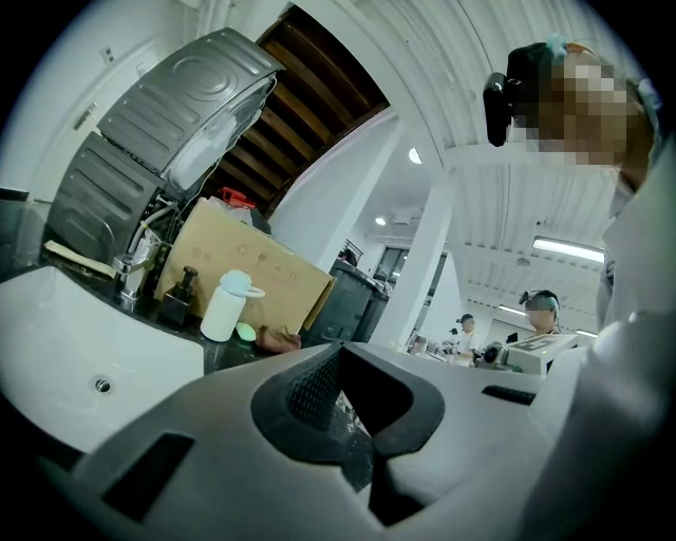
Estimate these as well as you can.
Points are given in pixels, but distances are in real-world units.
Input: distance between pixel (322,308) and pixel (251,159)?
Output: 2.00 meters
Input: Of the two, pixel (370,132) and pixel (332,278), which one is farther back?
Output: pixel (370,132)
Input: From the camera's point of view, which is nearer: pixel (394,341) or pixel (204,187)?
Output: pixel (394,341)
Input: What's the camera depth reading for pixel (251,159)?
Output: 1.64 meters
